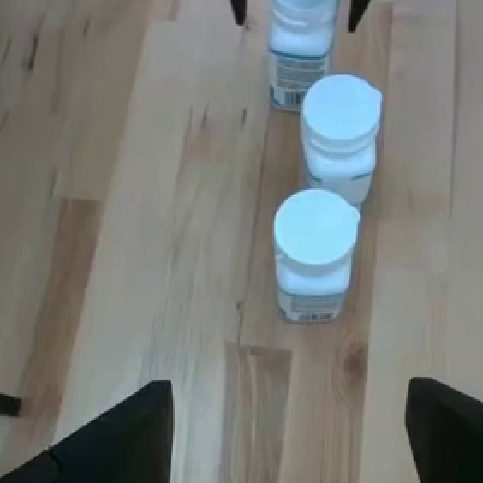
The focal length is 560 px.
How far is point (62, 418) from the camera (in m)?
0.32
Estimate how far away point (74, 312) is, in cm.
33.9
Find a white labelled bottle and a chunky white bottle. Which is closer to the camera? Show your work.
White labelled bottle: pixel (288, 64), depth ≈ 33.0 cm
Chunky white bottle: pixel (314, 218), depth ≈ 25.8 cm
Comparison: 25.8 < 33.0
Closer to the camera: chunky white bottle
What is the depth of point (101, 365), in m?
0.33
